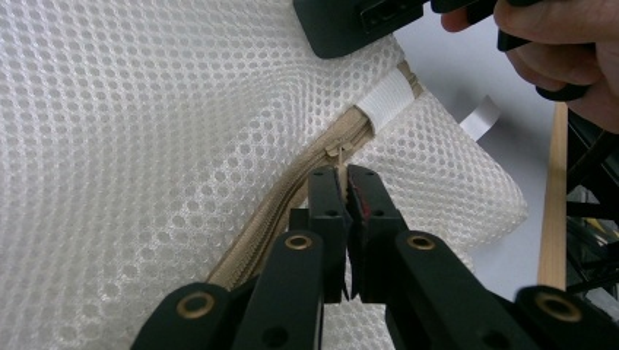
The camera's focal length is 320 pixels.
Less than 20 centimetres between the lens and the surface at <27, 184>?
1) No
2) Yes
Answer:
2
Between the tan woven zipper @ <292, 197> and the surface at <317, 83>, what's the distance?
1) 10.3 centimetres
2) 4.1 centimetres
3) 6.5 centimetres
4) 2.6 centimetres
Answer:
3
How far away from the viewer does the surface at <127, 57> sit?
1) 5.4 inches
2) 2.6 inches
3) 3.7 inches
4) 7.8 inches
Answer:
1
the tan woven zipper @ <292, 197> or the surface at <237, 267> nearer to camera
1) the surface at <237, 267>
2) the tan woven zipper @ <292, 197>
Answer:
1
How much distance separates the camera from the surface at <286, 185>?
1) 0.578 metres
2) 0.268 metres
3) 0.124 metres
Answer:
3
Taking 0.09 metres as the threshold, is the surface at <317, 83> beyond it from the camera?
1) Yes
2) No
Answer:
1
